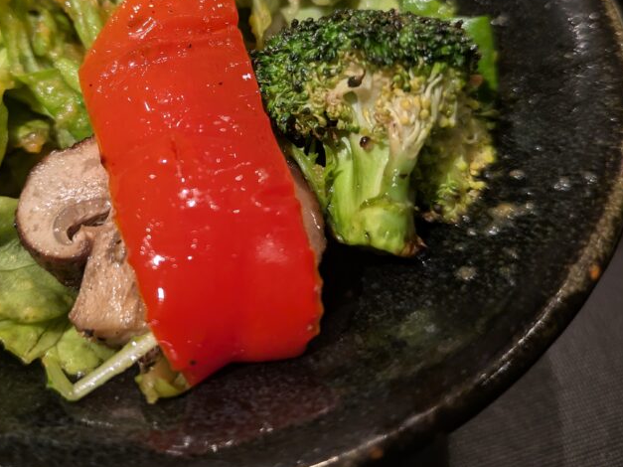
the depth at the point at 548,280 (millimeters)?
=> 159
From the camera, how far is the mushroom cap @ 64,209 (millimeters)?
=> 181
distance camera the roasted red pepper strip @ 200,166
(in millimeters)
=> 166
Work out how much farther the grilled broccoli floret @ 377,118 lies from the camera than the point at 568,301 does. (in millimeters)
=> 25
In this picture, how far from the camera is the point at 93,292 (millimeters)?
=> 173
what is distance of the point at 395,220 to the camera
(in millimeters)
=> 171
